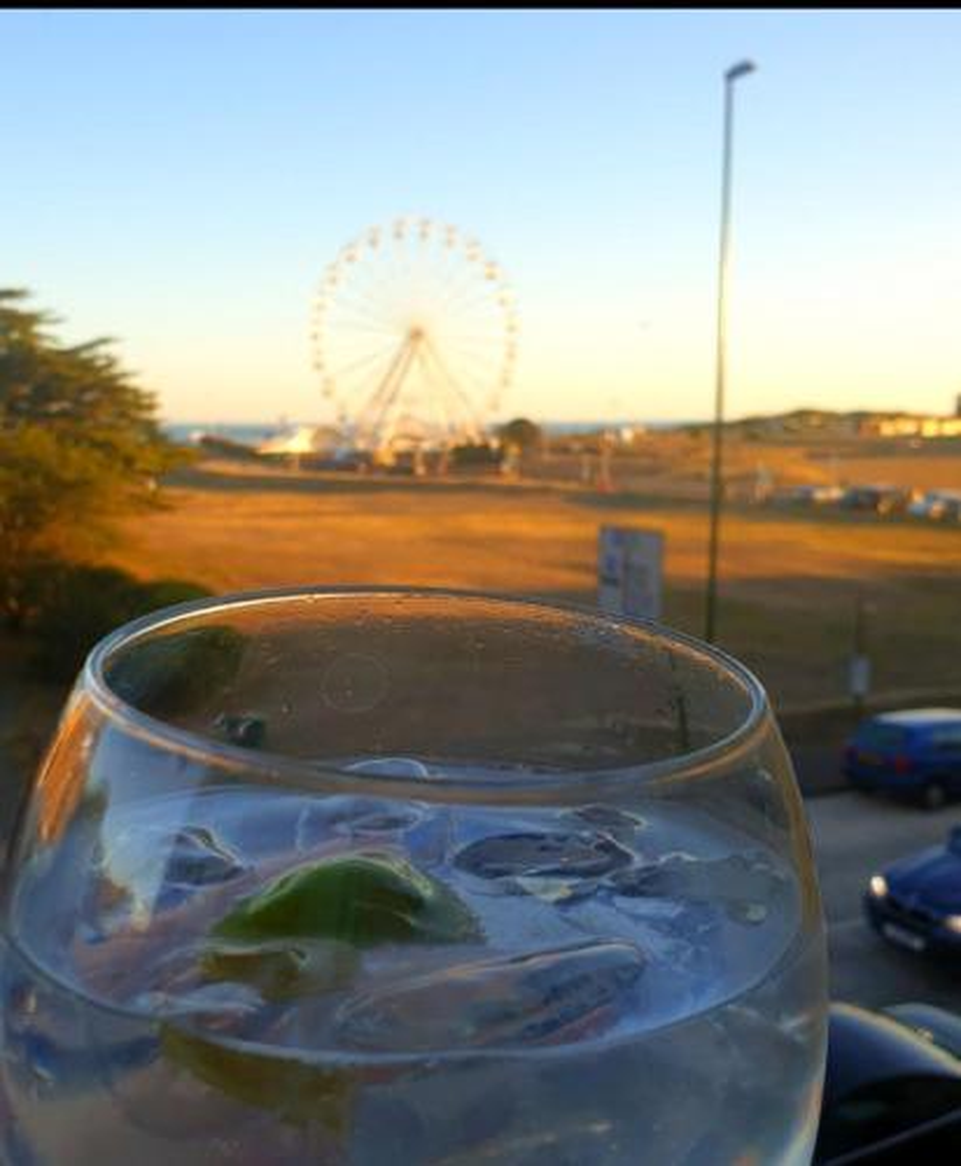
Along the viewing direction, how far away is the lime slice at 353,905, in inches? It's roughly 8.2 in from the lens.
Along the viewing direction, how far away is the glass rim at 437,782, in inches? It's roughly 8.2 in from the lens.
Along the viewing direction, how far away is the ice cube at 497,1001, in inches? It's roughly 8.2 in from the lens.
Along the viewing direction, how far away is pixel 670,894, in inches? It's roughly 8.5 in from the lens.
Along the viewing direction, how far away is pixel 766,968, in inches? It's roughly 8.4 in from the lens.
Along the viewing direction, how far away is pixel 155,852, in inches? It's roughly 8.3 in from the lens.
